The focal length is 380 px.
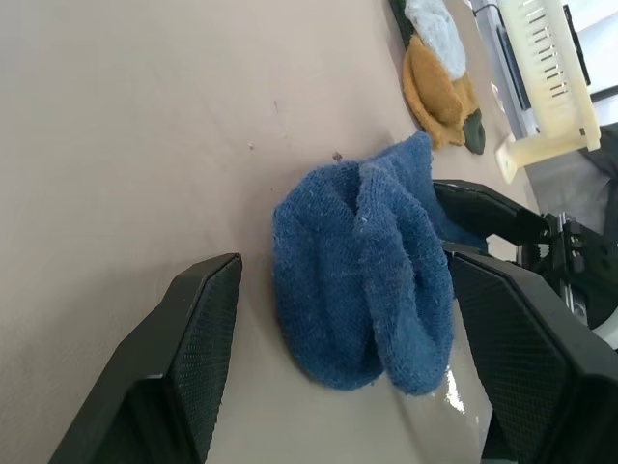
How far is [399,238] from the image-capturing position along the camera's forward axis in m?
0.105

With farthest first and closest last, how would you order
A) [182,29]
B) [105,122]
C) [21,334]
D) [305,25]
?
[305,25], [182,29], [105,122], [21,334]

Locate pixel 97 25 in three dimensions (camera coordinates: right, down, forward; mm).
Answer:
(-56, -55, 97)

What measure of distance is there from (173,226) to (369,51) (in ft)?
0.609

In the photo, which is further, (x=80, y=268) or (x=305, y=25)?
(x=305, y=25)

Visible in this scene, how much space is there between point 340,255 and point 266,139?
52 mm

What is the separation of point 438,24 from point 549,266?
0.188 meters

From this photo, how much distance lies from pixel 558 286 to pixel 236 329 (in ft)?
0.561

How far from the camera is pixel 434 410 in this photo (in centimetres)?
17.9

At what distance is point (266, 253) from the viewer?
0.120 m

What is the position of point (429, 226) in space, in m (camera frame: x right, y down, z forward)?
(0.036, -0.002, 0.116)

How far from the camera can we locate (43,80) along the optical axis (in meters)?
0.084

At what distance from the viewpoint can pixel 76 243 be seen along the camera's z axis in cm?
8.0

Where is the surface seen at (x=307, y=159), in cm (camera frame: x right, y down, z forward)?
(-0.1, -3.0, 15.2)

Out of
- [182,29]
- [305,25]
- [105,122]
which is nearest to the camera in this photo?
[105,122]

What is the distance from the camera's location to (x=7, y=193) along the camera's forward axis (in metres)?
0.073

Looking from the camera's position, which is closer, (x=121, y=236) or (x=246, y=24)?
(x=121, y=236)

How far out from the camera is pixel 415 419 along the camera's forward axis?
16.4cm

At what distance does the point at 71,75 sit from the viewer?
8.9 cm

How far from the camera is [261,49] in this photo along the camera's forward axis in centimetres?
14.7

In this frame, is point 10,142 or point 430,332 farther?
point 430,332

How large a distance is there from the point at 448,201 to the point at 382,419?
0.114 metres
